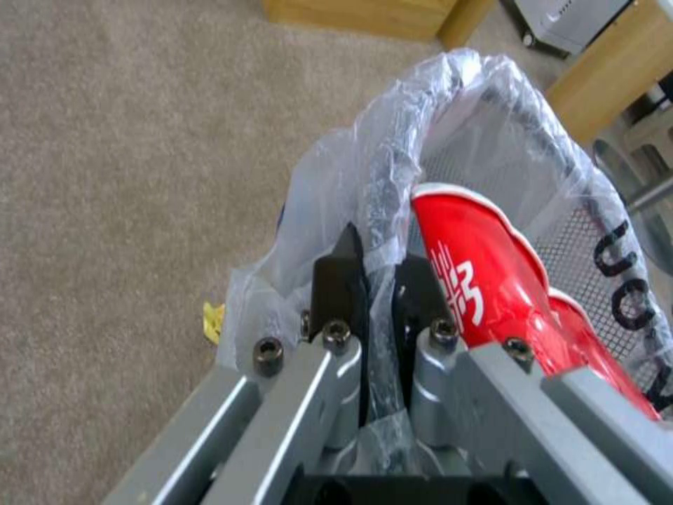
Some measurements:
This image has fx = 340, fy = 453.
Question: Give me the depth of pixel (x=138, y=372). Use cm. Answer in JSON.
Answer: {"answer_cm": 36.1}

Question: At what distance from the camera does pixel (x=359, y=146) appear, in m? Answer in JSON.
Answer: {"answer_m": 0.148}

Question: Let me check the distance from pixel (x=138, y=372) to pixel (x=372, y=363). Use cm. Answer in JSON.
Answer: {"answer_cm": 34.2}

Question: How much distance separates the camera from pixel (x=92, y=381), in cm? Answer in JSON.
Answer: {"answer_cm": 33.8}

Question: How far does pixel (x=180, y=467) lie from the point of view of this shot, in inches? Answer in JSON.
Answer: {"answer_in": 2.5}

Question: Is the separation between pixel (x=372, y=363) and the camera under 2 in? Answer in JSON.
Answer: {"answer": false}

